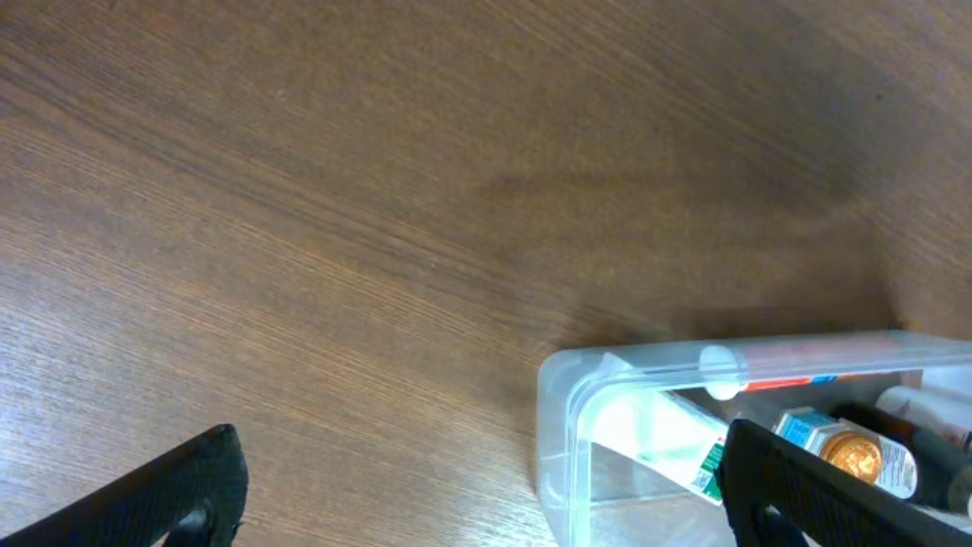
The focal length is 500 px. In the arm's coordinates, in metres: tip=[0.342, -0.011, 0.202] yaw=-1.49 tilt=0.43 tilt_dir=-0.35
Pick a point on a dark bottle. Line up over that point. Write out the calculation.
Dark bottle: at (943, 493)
Spot straight below the gripper: (420, 307)
Gap right in the image ≈ 0.326 m
Gap up in the image ≈ -0.114 m
Image right, in the arm's axes = (cos(yaw), sin(yaw)) = (cos(-1.49), sin(-1.49)) = (0.081, -0.997)
Image up, in the arm's axes = (-sin(yaw), cos(yaw)) = (0.997, 0.081)
Move = gap right × image right + gap up × image up = 0.326 × (0.081, -0.997) + (-0.114) × (0.997, 0.081) = (-0.087, -0.334) m
Target = tip + move = (0.342, -0.011) + (-0.087, -0.334) = (0.255, -0.345) m
Length of the move = √((-0.087)² + (-0.334)²) = 0.345 m
Lined up before moving (within 0.02 m)? 0.345 ≥ 0.02, so no
